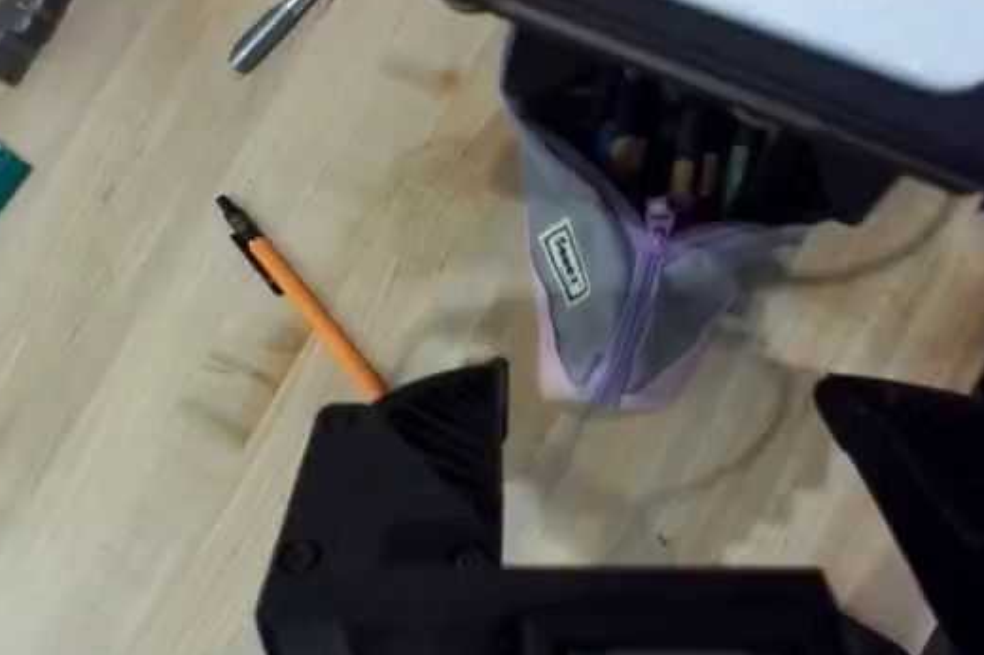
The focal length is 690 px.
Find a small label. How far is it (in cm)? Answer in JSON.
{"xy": [559, 243], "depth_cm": 31.9}
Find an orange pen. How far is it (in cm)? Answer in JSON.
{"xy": [284, 283], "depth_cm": 38.1}
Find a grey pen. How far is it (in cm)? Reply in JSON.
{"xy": [281, 17], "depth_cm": 39.1}
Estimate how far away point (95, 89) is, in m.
0.406
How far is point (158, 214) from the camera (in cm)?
39.8
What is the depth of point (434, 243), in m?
0.384
